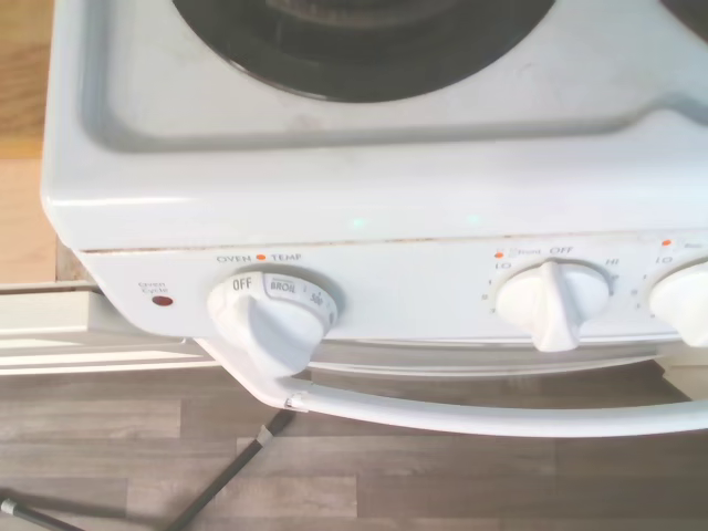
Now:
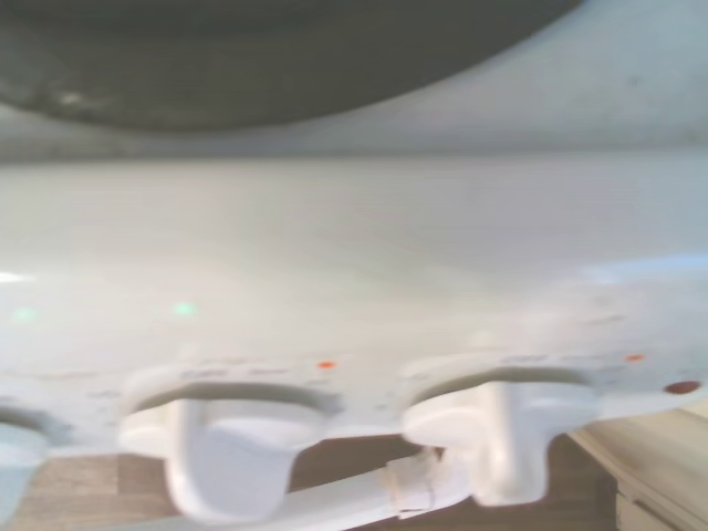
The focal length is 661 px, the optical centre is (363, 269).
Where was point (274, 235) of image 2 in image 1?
out of view
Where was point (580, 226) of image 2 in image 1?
out of view
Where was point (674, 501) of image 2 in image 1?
out of view
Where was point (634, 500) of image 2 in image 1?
out of view
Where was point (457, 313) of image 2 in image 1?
out of view
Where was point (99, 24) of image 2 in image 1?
out of view
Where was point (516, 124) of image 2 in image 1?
out of view
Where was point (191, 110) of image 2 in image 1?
out of view
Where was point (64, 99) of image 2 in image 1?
out of view
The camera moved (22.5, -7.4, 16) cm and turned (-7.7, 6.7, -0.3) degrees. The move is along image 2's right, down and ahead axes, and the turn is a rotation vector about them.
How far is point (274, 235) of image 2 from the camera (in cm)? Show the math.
In image 1: out of view, so can't triangulate
Depth by eye ≈ 11.1 cm
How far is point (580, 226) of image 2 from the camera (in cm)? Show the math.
In image 1: out of view, so can't triangulate
Depth by eye ≈ 11.5 cm
